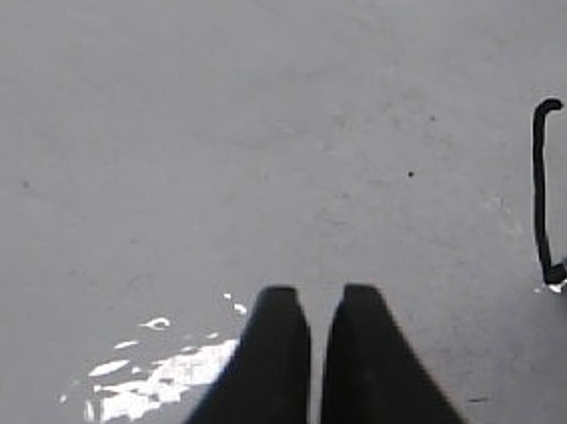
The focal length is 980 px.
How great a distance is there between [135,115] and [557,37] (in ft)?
0.44

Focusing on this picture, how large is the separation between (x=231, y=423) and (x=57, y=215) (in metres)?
0.16

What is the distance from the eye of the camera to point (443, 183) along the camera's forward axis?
275 millimetres

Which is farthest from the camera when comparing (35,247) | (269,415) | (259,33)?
(259,33)

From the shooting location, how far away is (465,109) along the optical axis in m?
0.28

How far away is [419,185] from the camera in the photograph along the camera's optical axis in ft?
0.89

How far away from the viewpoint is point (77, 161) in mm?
238

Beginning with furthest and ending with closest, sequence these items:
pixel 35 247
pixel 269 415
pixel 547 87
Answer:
1. pixel 547 87
2. pixel 35 247
3. pixel 269 415

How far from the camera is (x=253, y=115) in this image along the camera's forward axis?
0.839 ft

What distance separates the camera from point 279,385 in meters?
0.09

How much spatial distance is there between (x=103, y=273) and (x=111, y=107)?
0.04m

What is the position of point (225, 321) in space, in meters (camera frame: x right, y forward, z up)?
(-0.014, 0.249, -0.026)

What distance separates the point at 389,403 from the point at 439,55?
0.668 feet

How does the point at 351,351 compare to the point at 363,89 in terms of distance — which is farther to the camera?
the point at 363,89

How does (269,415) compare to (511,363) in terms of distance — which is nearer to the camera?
(269,415)

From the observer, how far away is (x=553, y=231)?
0.29 metres

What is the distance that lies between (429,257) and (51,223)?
101 mm

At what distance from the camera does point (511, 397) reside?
0.906ft

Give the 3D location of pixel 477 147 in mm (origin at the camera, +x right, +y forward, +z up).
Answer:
(56, 280, 18)

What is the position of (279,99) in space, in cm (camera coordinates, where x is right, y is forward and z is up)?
(-0.1, 25.9, 3.0)

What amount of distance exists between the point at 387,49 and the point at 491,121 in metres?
0.04

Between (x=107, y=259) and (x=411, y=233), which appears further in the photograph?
(x=411, y=233)

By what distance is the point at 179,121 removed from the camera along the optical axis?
0.815 feet
